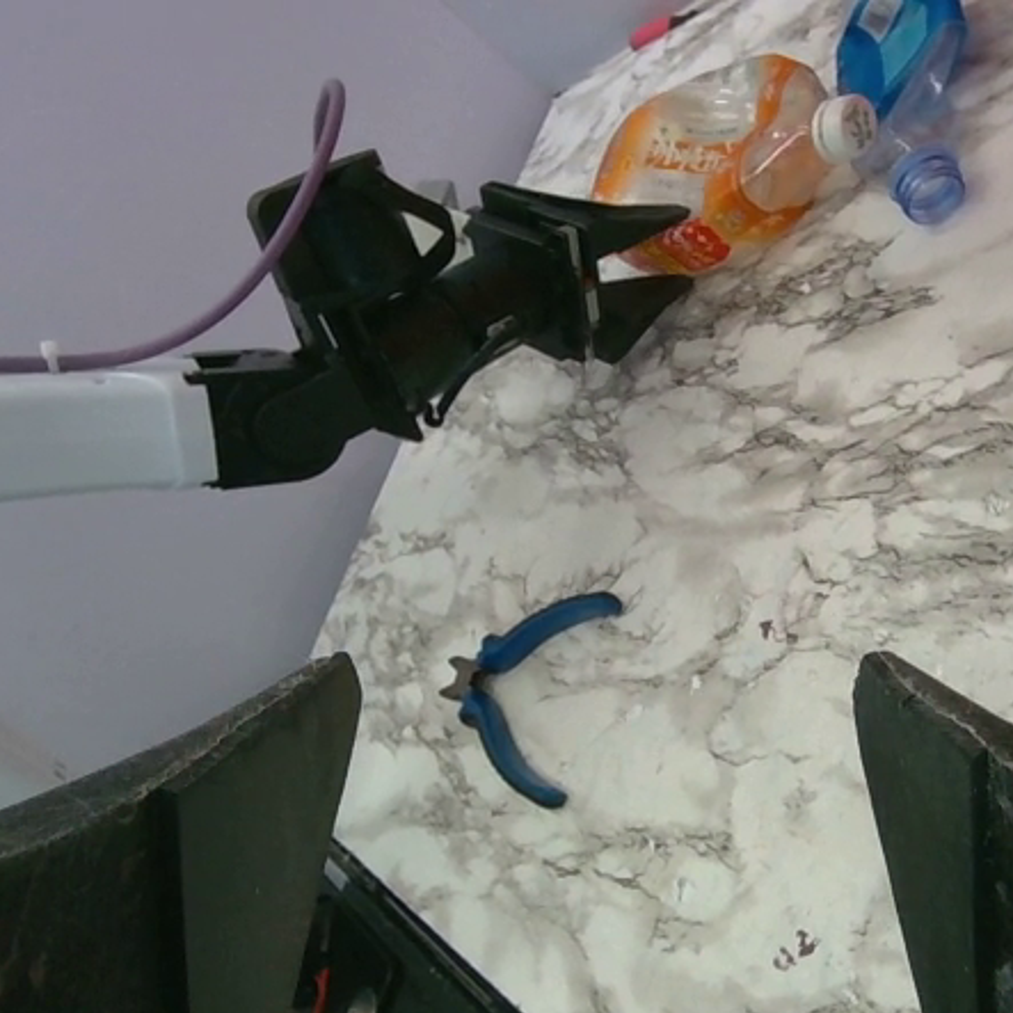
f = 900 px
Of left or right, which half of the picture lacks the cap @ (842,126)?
Left
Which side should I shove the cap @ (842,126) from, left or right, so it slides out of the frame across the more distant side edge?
Right
